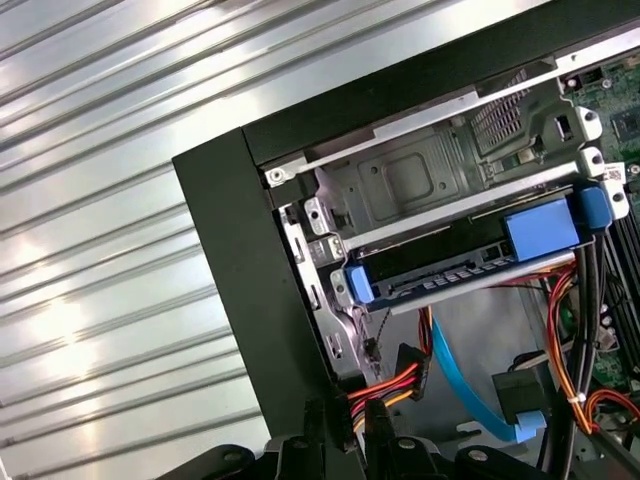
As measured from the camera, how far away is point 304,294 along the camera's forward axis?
177mm

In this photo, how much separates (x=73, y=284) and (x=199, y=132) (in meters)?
0.19

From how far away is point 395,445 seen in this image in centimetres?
10.3

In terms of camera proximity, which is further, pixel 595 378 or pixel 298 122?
pixel 595 378

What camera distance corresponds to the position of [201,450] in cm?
36.7

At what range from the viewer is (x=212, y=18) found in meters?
0.34

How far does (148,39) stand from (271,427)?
1.121ft

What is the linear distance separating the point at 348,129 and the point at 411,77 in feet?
0.10

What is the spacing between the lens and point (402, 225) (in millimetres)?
182

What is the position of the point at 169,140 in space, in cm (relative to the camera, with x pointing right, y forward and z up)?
(-13.6, 35.5, 9.4)

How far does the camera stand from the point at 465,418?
13.18 inches

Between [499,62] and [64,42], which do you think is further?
[64,42]

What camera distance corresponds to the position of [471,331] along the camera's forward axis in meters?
0.33

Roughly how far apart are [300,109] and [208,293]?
0.785ft

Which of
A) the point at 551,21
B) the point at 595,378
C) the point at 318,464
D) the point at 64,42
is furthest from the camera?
the point at 64,42

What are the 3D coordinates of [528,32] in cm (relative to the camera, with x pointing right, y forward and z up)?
(8.0, 15.0, 8.1)

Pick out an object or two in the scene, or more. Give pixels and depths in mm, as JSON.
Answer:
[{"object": "disk", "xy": [470, 266], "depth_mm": 181}]

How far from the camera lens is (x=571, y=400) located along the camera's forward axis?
226mm
